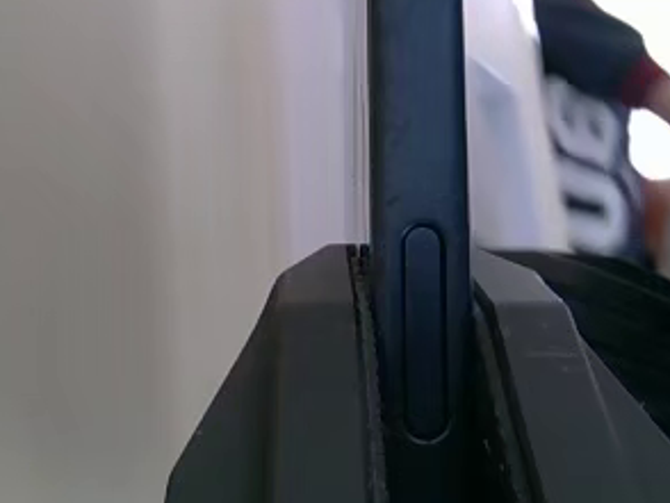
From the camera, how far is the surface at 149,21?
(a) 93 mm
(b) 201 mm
b
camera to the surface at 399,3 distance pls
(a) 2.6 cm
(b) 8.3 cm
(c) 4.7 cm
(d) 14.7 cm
b
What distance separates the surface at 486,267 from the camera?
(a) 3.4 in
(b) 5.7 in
a
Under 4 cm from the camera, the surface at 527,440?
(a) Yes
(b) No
b
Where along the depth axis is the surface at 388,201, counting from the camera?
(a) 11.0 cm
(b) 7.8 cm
b
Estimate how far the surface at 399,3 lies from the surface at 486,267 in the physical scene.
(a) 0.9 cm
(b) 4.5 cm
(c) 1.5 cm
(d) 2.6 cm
d
